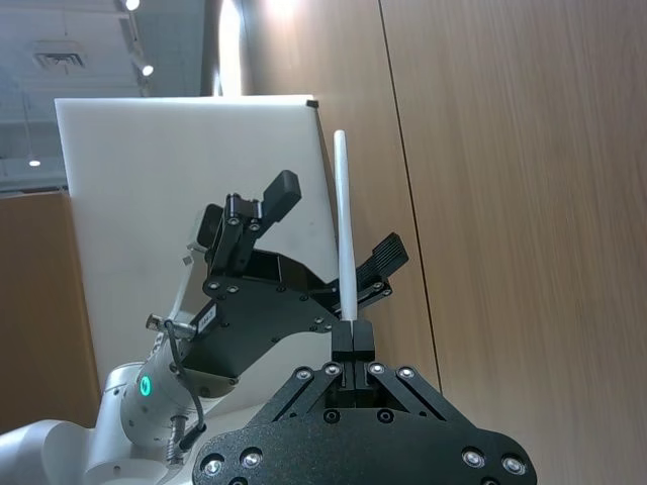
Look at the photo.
So how far away from us is point (8, 131) in this picture?
Roughly 3385 mm.
How far away from the viewer does point (262, 134) sit?
Somewhere near 893 mm.
From where this photo was taken, how far away is point (304, 338)?
Close to 908 mm.
